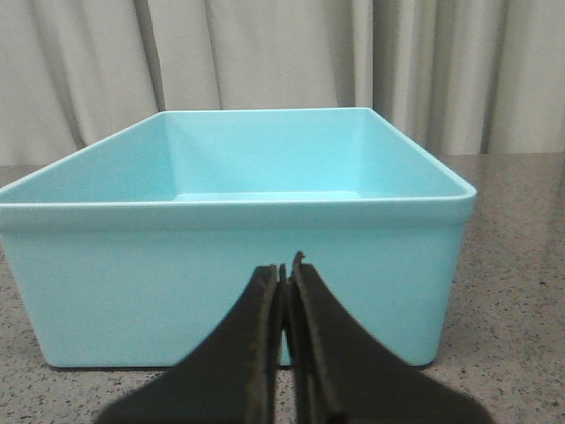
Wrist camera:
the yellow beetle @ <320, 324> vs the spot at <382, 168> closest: Not in the image.
measured depth of the box @ <230, 283>: 21.6 cm.
